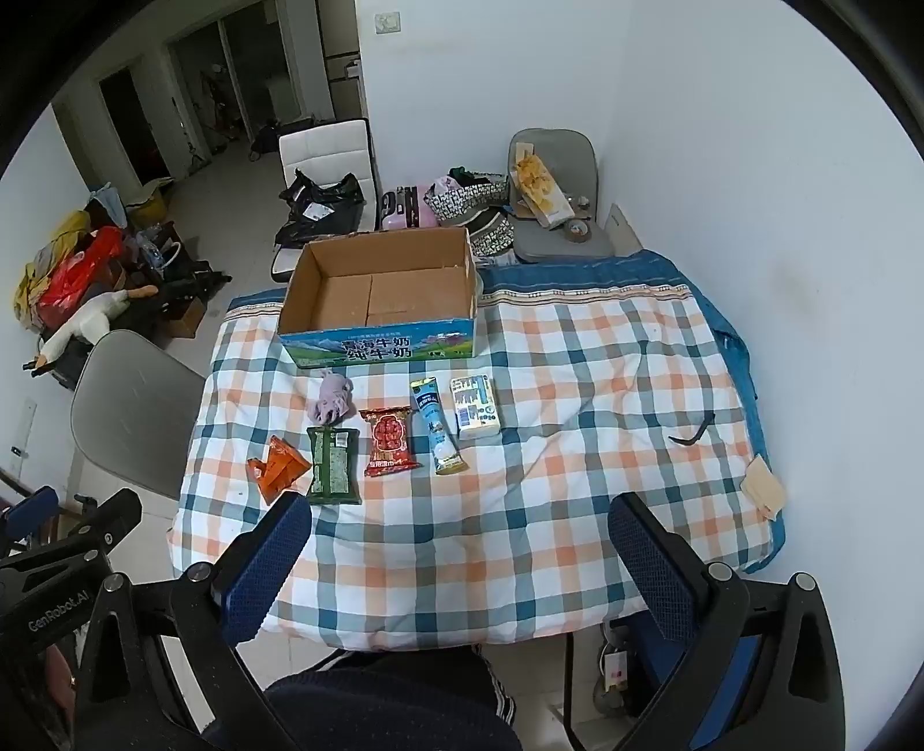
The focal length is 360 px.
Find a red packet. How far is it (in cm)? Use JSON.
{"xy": [388, 441], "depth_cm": 52.7}
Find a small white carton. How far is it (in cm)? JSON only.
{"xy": [475, 406], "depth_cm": 53.6}
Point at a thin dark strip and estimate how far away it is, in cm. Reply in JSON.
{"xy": [698, 435], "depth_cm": 55.3}
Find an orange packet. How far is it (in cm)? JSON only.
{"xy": [279, 467], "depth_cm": 48.3}
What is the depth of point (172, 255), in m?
1.561
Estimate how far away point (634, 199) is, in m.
1.017
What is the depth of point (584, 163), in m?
1.184
